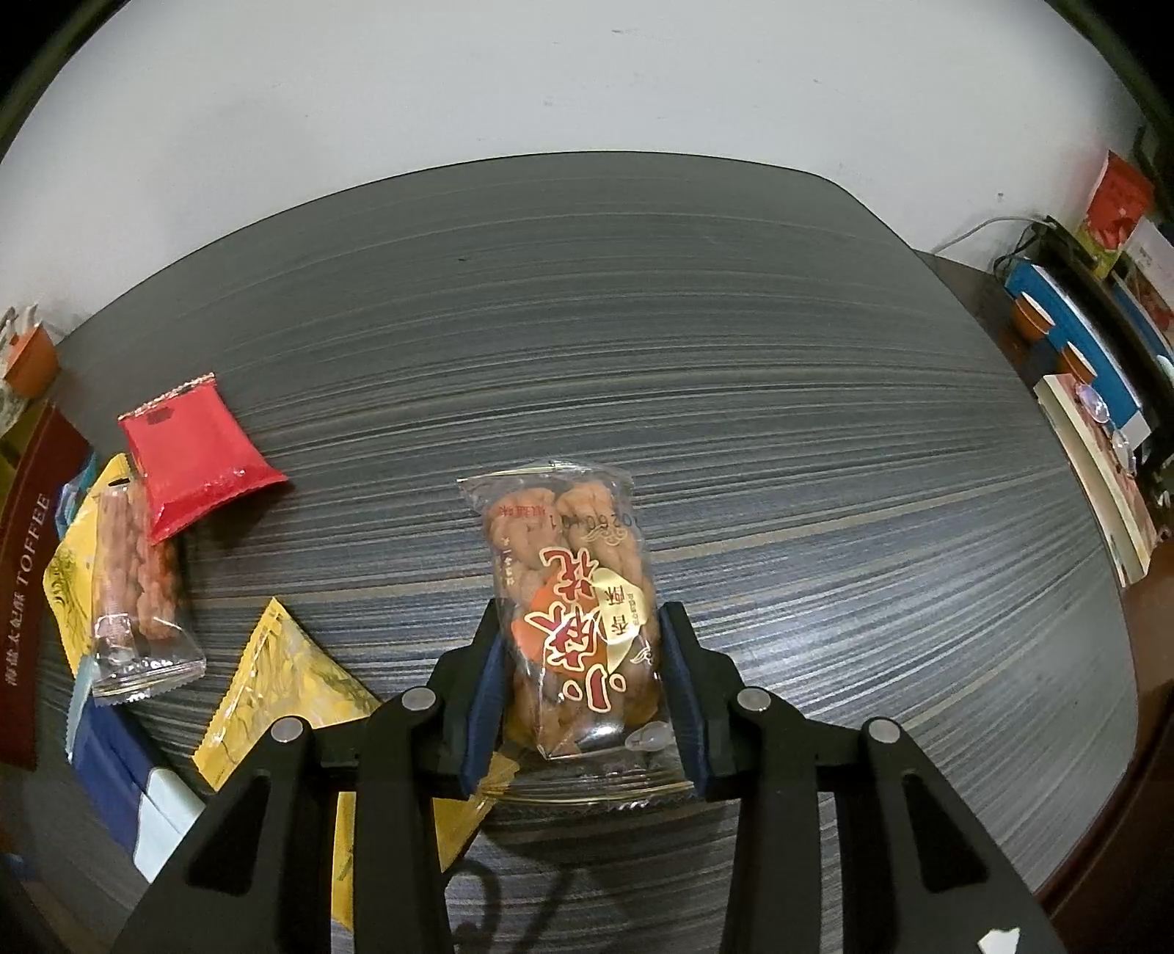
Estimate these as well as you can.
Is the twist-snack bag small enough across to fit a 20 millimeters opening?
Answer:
No
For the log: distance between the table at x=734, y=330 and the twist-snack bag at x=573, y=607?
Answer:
About 162 millimeters
